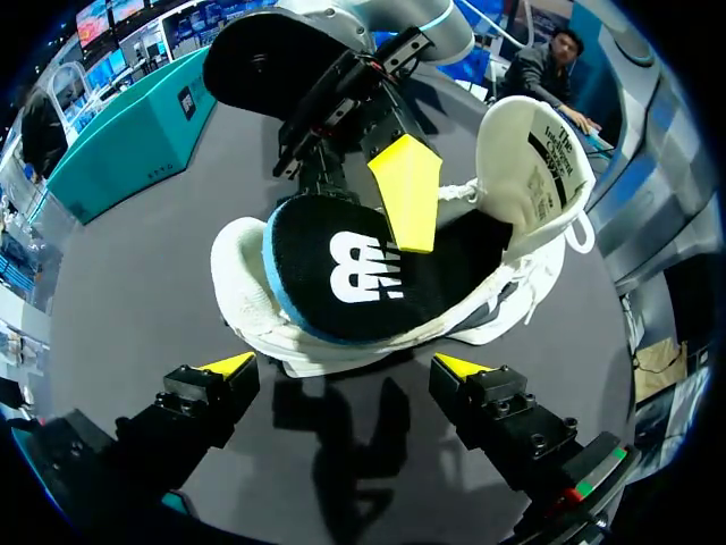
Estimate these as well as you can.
Of the spot at (160,260) and the spot at (279,267), the more distant from the viewpoint is the spot at (160,260).
The depth of the spot at (242,387) is 8 cm.
The estimated depth of the spot at (268,349) from the camera is 10 cm.
The picture puts the spot at (155,239) at a depth of 21 cm.
Relative to the camera, the spot at (438,343) sits at a depth of 18 cm.
The distance between the camera and the spot at (362,401) comes out to 16 cm.
